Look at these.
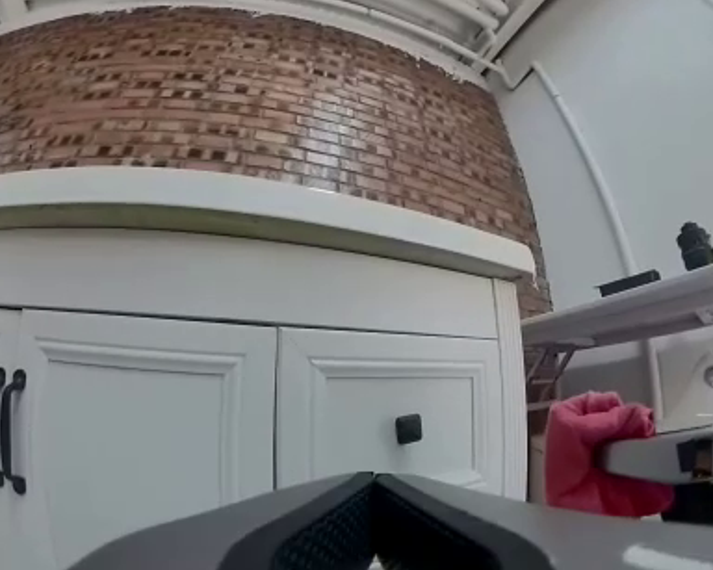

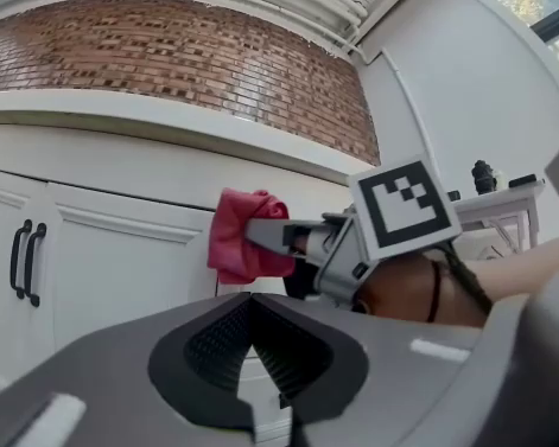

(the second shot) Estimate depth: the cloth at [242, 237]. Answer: 19.3 centimetres
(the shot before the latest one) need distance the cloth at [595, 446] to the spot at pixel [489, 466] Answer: 20.0 centimetres
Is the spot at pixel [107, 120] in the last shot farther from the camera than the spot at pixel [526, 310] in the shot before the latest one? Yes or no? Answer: No
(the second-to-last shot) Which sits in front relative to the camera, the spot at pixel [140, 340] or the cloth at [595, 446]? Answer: The cloth at [595, 446]
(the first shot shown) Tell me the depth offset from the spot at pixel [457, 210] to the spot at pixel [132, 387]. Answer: -90.4 centimetres
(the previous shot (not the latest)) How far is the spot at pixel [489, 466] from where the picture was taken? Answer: 29.1 centimetres
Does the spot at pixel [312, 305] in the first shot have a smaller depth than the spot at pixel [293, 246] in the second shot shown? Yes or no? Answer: No
